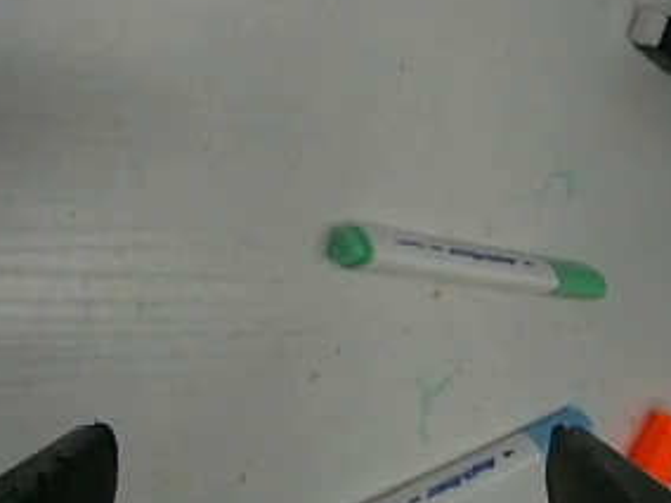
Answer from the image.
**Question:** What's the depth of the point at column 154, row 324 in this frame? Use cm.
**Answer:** ~24.0 centimetres

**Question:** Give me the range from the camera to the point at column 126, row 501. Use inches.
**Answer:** ~9.8 inches

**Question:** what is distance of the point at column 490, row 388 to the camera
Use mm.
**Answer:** ~325 millimetres

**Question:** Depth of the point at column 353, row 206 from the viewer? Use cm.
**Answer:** ~26.9 centimetres

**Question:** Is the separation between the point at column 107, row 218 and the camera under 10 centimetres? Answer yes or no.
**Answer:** No

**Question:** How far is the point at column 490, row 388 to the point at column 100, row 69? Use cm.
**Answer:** ~17.9 centimetres

